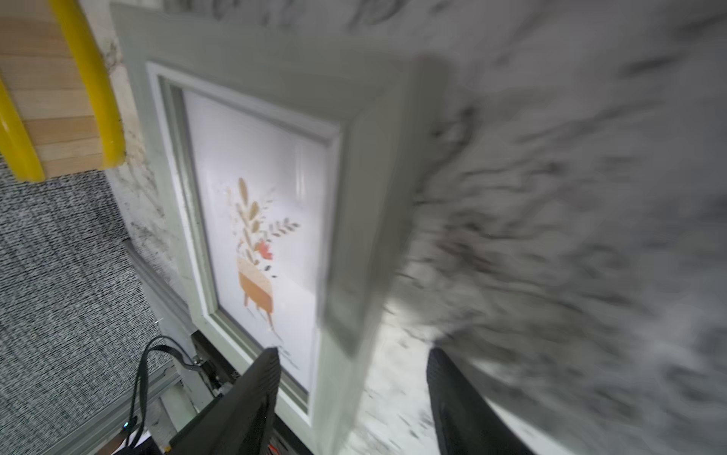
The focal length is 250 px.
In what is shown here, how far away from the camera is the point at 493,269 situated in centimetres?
7.7

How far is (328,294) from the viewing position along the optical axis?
4.47 inches

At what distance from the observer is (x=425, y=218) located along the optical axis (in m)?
0.08

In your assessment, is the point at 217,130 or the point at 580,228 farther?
the point at 217,130

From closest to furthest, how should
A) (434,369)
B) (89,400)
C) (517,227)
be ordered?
(517,227) < (434,369) < (89,400)

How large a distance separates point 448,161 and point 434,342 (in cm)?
6.7

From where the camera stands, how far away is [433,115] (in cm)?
6.8

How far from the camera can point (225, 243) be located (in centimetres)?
15.5

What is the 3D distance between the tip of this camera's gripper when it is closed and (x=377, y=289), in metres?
0.03

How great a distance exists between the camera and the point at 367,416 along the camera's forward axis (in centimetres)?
14.8

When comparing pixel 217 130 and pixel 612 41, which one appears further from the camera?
pixel 217 130

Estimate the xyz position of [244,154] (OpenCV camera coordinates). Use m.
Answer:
(-0.047, -0.027, 0.108)

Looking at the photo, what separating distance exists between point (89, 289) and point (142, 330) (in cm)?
12.7

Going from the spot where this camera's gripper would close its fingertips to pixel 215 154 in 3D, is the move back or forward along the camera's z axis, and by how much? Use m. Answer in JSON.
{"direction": "forward", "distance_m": 0.027}

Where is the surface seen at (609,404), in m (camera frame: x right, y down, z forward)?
(0.071, 0.048, 0.071)

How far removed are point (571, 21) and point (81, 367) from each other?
690 mm

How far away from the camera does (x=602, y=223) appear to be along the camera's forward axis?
5.7cm

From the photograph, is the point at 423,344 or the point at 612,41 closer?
the point at 612,41

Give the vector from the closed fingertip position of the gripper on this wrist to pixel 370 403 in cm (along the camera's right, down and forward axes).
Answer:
(0.7, 4.3, 4.6)

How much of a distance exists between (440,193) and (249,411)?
80 millimetres

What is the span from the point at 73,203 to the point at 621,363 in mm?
547

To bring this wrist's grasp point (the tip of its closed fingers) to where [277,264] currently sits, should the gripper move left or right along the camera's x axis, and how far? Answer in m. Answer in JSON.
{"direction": "left", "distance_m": 0.040}

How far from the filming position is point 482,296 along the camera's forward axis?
0.08 meters

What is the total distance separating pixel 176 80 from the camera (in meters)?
0.11

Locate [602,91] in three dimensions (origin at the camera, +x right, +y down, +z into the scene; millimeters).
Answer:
(49, -24, 50)

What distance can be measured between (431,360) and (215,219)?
0.437ft

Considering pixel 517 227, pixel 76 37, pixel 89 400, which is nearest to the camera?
pixel 517 227
